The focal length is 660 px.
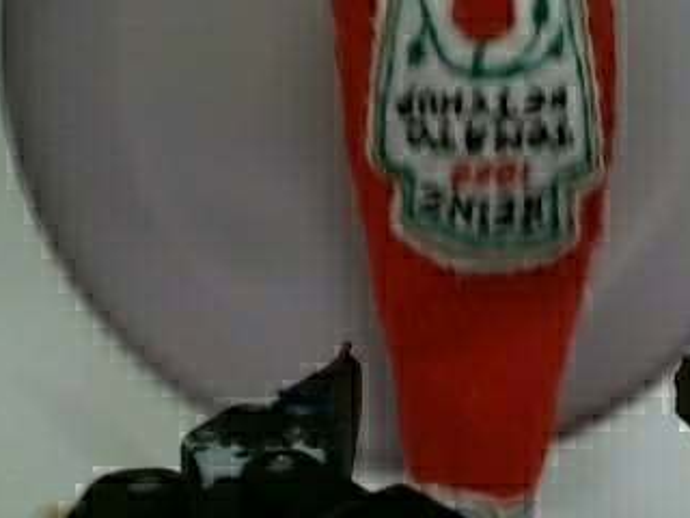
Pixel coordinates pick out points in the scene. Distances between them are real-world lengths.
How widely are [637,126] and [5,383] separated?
204 mm

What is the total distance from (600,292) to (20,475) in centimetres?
18.3

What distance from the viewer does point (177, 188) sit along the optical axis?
0.671 ft

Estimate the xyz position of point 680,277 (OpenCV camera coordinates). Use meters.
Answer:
(0.103, 0.006, 0.199)

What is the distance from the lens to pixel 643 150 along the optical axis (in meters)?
0.195

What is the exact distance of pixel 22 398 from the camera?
8.14 inches

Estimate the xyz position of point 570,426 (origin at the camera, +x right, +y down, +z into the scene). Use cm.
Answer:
(6.9, 5.1, 20.1)

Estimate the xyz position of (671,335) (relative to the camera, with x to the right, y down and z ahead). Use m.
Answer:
(0.100, 0.024, 0.200)

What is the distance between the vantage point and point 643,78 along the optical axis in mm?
192

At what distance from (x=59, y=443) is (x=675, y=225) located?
0.648 ft

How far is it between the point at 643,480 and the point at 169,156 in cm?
17.4

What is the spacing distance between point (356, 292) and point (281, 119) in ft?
0.188

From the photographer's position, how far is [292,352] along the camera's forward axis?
0.677ft

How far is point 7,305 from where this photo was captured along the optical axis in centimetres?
20.9

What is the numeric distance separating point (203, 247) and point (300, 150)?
0.137ft

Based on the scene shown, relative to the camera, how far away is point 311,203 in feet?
0.671

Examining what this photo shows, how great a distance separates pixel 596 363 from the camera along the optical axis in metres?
0.201

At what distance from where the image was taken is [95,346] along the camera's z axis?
0.681 ft
